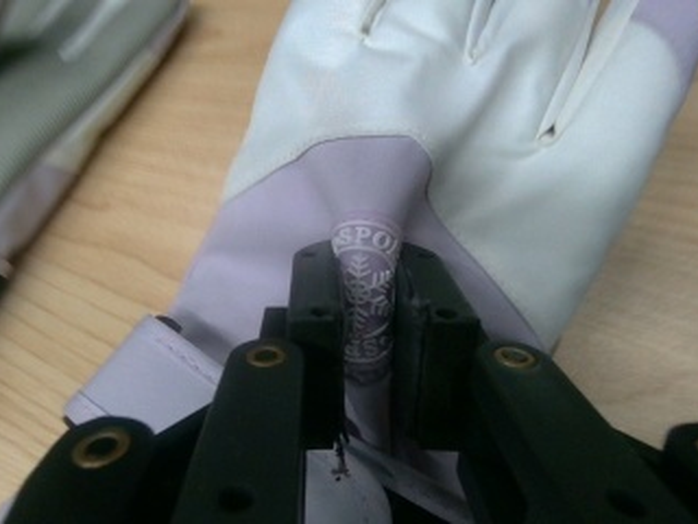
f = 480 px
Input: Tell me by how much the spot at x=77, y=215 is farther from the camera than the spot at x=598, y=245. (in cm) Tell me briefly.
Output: Roughly 6.7 cm farther from the camera.
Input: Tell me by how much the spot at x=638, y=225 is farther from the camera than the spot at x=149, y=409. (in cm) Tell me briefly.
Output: Roughly 4.6 cm farther from the camera.
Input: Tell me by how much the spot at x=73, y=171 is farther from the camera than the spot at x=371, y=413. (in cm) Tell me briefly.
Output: Roughly 8.2 cm farther from the camera.
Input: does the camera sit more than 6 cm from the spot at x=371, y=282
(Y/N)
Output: Y
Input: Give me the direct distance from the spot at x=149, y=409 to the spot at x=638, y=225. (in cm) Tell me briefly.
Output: Best guess: 13.7 cm.
